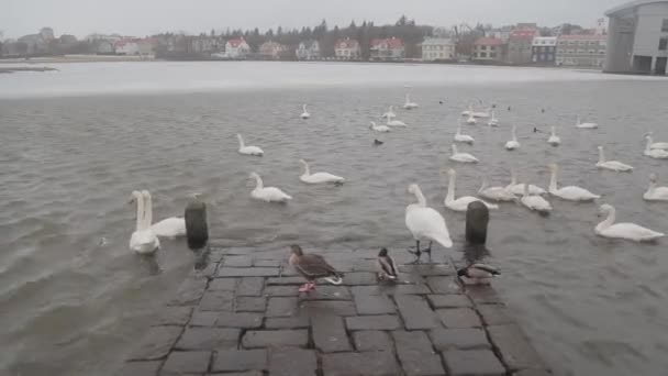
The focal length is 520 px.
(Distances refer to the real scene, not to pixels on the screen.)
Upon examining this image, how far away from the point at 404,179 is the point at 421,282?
681 cm

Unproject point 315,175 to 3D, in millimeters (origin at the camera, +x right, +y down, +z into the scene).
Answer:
(-432, -301, 12438)

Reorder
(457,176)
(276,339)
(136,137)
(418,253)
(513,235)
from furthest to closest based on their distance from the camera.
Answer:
(136,137), (457,176), (513,235), (418,253), (276,339)

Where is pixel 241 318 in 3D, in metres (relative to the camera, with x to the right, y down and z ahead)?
(-0.97, 1.36, 5.43)

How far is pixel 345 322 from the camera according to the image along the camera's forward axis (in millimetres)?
5324

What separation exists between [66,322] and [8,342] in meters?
0.61

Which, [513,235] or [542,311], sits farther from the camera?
[513,235]

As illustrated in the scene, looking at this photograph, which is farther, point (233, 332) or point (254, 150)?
point (254, 150)

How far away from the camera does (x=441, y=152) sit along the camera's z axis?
16.7m

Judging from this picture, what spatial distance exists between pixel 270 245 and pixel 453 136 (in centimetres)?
1309

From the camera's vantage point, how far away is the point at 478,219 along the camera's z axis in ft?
26.2

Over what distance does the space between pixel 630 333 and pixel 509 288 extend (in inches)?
56.6

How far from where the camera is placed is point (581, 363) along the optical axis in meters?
5.17

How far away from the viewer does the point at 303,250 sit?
7754mm

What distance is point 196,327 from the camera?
17.4 ft

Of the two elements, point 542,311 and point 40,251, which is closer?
point 542,311

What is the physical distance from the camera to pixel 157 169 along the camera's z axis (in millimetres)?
14086

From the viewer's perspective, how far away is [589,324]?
5.91 metres

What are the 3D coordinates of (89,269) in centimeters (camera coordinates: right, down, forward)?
(-355, 119, 758)

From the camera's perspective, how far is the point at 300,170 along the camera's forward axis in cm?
1400

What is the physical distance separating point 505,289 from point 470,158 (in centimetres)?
855

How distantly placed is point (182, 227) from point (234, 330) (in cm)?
370

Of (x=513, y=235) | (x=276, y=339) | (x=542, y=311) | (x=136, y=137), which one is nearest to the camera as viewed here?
(x=276, y=339)
